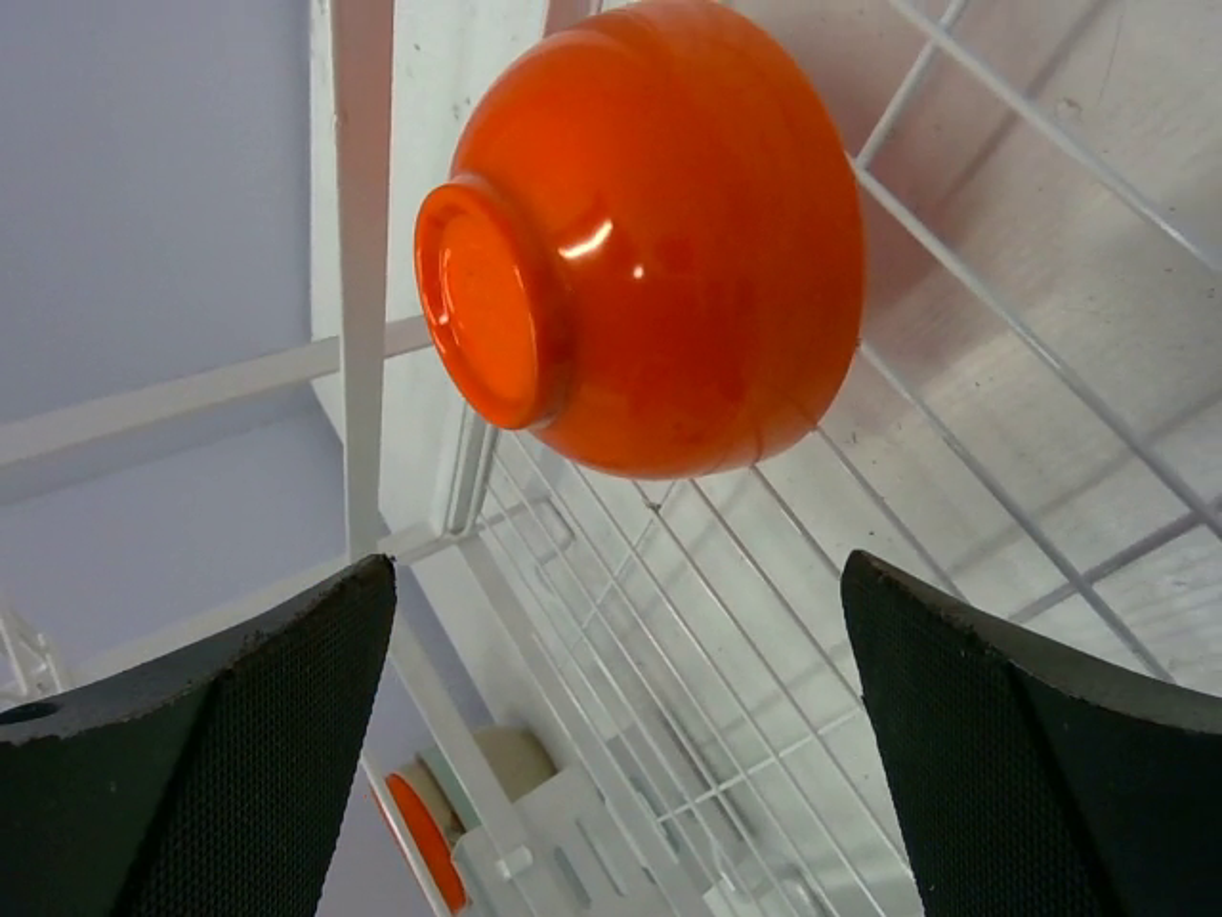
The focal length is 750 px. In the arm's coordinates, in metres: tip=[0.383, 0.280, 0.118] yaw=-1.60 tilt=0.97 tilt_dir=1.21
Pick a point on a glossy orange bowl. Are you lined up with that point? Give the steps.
Glossy orange bowl: pixel (642, 249)
Spot straight below the gripper: (920, 416)
Offset right in the picture ≈ -0.014 m
Offset up in the picture ≈ 0.056 m
Picture right, in the arm's axes = (cos(yaw), sin(yaw)) = (cos(-1.60), sin(-1.60)) = (-0.029, -1.000)
Picture up, in the arm's axes = (-sin(yaw), cos(yaw)) = (1.000, -0.029)
Move = offset right * picture right + offset up * picture up = -0.014 * (-0.029, -1.000) + 0.056 * (1.000, -0.029) = (0.056, 0.012) m
New position = tip + move = (0.383, 0.280) + (0.056, 0.012) = (0.439, 0.292) m
Length of the move = sqrt(0.056^2 + 0.012^2) = 0.057 m
Lined up (within 0.02 m)? 0.057 >= 0.02, so no
